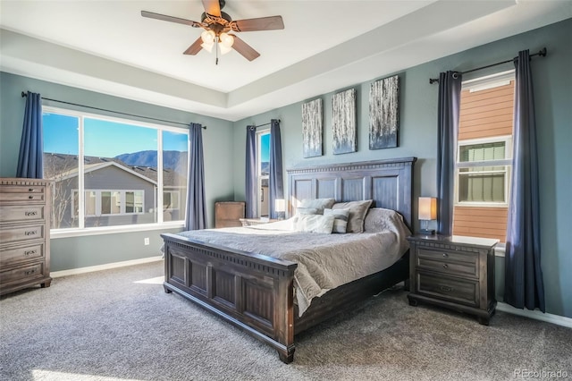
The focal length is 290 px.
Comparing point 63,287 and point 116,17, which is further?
point 63,287

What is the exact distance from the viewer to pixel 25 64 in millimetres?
3508

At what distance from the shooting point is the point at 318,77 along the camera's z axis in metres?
3.93

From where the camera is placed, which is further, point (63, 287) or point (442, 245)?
point (63, 287)

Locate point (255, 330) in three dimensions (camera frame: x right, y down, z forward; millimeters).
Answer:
(-240, 1091, 2283)

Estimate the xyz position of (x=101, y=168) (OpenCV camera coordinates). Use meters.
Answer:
(-2.97, -0.35, 4.71)

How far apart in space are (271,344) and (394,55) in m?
3.15

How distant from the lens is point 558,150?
265cm

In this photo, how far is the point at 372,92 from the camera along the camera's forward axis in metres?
3.94

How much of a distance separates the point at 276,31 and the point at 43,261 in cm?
397

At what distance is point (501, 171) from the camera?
153 inches

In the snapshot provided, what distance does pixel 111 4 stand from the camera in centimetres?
280

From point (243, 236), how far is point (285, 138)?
8.77 ft

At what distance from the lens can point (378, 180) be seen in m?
3.82

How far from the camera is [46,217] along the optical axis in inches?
144

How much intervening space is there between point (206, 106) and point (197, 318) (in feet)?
12.3

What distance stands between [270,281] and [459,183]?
356 centimetres

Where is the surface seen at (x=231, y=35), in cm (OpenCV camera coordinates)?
(-50, -143, 271)

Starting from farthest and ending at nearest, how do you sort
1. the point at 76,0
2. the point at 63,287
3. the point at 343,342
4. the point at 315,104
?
the point at 315,104, the point at 63,287, the point at 76,0, the point at 343,342

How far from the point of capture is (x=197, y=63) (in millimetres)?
4090

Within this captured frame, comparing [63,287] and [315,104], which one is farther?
[315,104]

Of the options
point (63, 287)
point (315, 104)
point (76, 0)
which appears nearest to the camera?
point (76, 0)

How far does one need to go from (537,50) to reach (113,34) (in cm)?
439
